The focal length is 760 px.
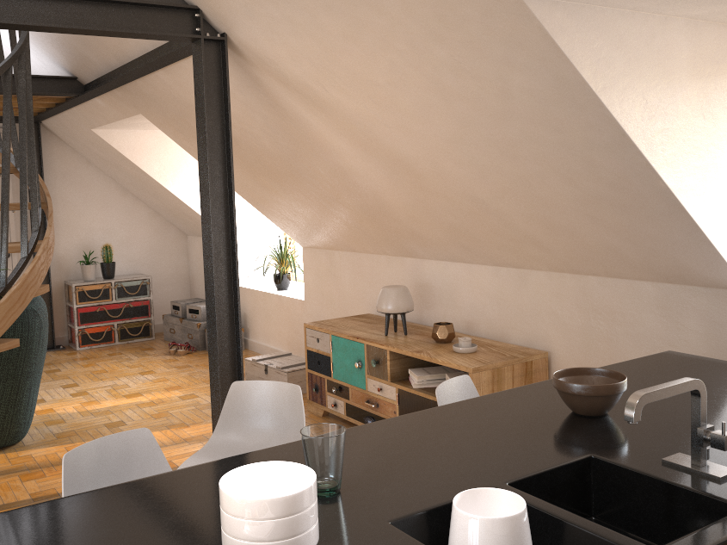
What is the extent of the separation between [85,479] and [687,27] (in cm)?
269

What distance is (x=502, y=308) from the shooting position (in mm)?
4588

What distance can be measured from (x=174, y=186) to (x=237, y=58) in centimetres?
361

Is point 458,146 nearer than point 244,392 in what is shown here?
No

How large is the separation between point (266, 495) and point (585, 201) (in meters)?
2.33

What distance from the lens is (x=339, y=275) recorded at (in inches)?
240

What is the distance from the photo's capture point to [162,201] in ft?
25.9

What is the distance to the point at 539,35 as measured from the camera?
8.45ft

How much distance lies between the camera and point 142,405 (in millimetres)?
5738

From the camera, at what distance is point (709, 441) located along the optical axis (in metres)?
1.76

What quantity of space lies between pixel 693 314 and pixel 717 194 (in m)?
0.66

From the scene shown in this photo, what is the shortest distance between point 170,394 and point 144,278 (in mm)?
2454

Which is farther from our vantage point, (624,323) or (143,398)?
(143,398)

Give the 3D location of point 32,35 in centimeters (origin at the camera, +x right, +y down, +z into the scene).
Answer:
(-240, -171, 541)

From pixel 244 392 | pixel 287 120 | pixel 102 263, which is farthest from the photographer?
pixel 102 263

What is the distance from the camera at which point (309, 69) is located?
12.0 ft

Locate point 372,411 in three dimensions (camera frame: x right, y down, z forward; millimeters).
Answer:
(58, 867, 4785)

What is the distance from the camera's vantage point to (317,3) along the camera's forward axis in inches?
122

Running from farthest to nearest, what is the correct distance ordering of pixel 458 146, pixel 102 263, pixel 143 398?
pixel 102 263, pixel 143 398, pixel 458 146

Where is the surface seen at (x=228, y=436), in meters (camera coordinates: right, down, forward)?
(-0.52, 0.63, 2.92)

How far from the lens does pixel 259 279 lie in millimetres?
7948

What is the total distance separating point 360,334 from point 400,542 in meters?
3.47

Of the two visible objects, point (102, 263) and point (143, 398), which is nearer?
point (143, 398)
